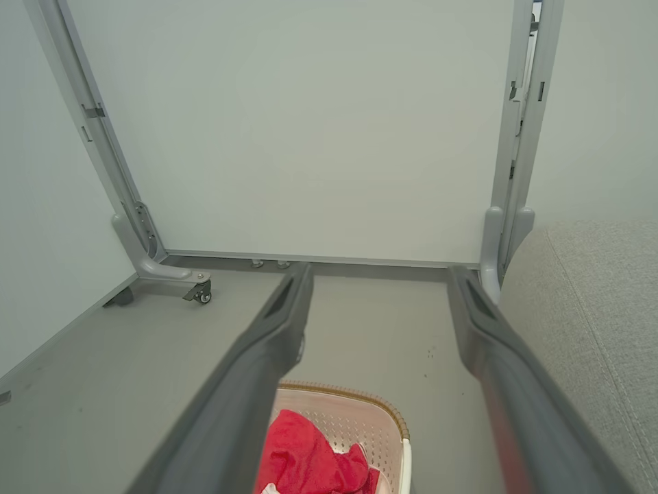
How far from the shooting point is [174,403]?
69.6 cm

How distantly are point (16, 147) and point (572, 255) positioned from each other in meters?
0.98

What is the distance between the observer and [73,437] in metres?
0.66

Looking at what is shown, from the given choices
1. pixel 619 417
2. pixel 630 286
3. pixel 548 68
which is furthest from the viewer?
pixel 548 68

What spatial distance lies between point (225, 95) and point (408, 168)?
0.45 metres

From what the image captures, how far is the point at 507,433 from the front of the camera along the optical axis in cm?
6.2

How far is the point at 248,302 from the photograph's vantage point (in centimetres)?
94.5

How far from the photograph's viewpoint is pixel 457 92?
0.65m

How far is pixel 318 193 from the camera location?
0.85 meters

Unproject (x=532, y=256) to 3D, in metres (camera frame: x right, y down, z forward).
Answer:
(0.290, 0.014, 0.448)

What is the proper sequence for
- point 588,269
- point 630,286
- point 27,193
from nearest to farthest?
1. point 630,286
2. point 588,269
3. point 27,193

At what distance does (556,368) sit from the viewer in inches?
11.99

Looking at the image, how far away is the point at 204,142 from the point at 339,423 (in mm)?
717

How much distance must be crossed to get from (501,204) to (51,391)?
3.532 ft

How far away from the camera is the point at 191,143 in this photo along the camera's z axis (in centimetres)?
88.2

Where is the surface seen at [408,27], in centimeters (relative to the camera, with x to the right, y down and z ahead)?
(15.2, -42.2, 62.5)

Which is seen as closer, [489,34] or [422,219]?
[489,34]

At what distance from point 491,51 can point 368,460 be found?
0.75 metres

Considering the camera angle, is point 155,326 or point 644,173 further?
point 155,326

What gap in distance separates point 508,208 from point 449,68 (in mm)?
334

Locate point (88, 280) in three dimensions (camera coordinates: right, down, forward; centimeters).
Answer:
(-57.2, 8.1, 85.2)

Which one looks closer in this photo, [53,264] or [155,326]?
[53,264]

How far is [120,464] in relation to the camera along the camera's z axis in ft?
1.98
